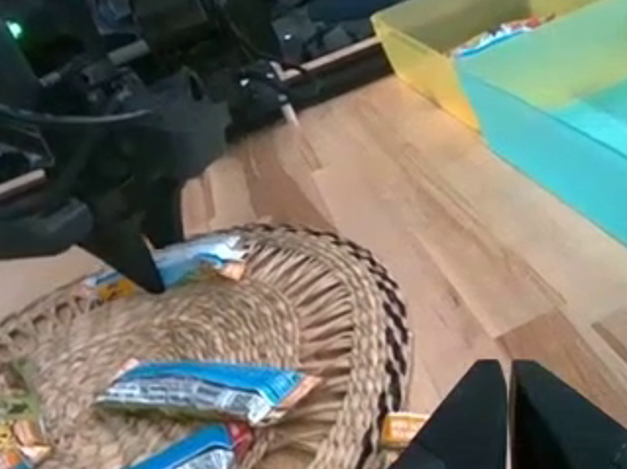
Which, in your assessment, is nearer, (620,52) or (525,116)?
(525,116)

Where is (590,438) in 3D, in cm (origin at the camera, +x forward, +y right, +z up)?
(7.0, 3.2, -2.4)

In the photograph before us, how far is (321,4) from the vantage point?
8.448 feet

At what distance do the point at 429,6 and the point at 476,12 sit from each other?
0.051m

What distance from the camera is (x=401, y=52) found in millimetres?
627

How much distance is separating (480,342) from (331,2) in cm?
244.3

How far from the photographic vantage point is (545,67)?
48.6 centimetres

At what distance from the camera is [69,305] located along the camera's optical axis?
52.5 centimetres

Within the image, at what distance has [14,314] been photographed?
53.7 centimetres

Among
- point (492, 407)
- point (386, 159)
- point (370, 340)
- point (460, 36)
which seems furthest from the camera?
point (460, 36)

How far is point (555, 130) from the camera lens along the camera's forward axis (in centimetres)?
36.1

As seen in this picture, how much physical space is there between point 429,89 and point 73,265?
13.59 inches

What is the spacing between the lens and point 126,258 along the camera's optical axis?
0.464 metres

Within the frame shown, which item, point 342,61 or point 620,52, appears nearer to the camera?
point 620,52

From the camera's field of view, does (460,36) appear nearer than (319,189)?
No

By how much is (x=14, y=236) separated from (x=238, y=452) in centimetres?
18.3

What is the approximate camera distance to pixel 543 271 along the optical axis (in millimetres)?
348

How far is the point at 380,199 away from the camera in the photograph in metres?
0.496

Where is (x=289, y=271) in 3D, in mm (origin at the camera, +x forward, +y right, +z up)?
(445, -14, -25)

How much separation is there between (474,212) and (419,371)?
0.478 ft

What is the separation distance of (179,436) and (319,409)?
3.00 inches

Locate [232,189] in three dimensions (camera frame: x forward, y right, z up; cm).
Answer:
(62.6, -6.9, 4.1)

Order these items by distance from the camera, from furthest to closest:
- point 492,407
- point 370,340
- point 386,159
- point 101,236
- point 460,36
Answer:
point 460,36 > point 386,159 > point 101,236 > point 370,340 > point 492,407
